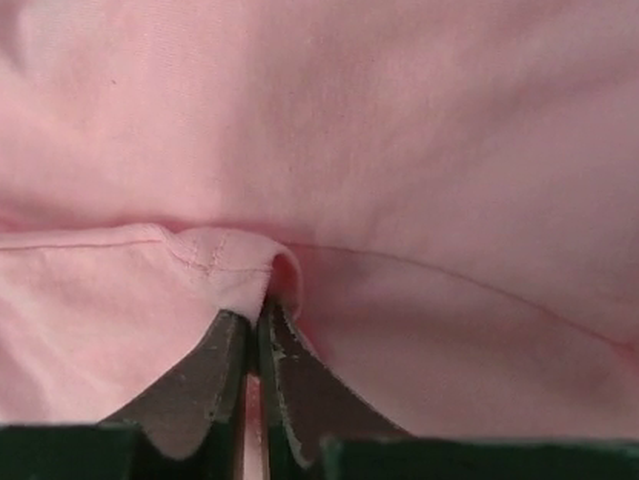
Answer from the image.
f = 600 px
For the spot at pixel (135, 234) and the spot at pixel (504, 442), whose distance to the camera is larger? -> the spot at pixel (135, 234)
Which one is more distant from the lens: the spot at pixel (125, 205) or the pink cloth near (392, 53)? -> the spot at pixel (125, 205)
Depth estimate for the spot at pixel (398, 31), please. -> approximately 128 millimetres
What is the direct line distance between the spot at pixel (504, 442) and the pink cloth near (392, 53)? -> approximately 108 millimetres
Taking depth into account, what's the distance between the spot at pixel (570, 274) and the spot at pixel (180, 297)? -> approximately 95 millimetres
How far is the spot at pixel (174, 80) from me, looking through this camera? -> approximately 145 millimetres
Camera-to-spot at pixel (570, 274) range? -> approximately 130 millimetres
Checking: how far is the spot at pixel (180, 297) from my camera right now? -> approximately 160 millimetres
